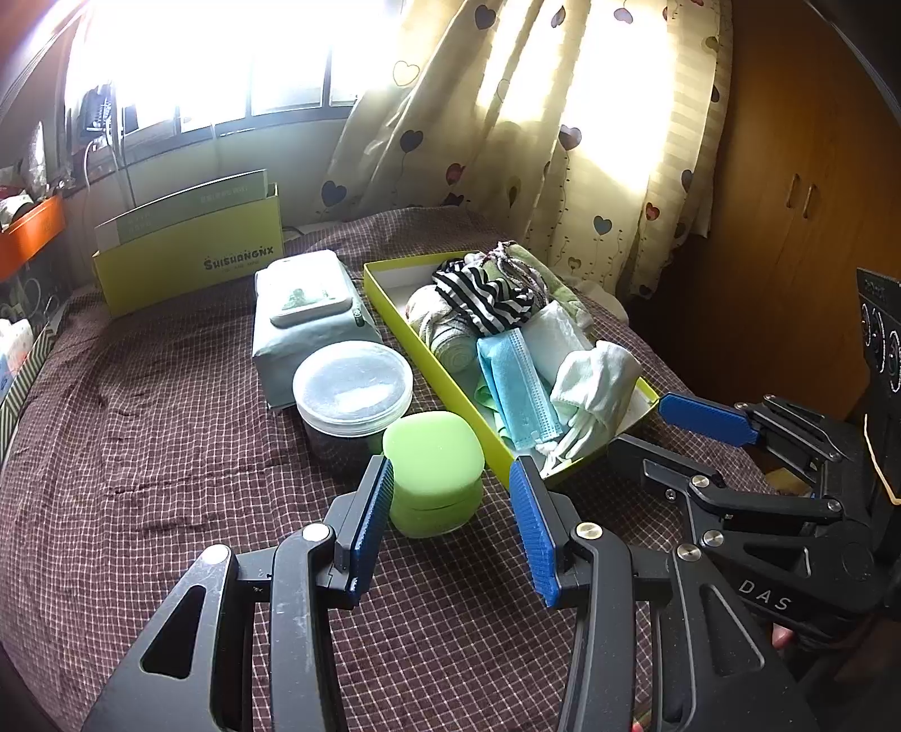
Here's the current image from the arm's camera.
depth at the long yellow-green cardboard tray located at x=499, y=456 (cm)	21.2
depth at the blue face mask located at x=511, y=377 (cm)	23.7
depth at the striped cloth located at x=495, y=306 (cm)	25.3
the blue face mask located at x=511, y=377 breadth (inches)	1.4
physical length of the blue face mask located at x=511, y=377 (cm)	8.3
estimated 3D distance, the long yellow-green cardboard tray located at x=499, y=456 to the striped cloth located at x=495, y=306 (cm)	11.1
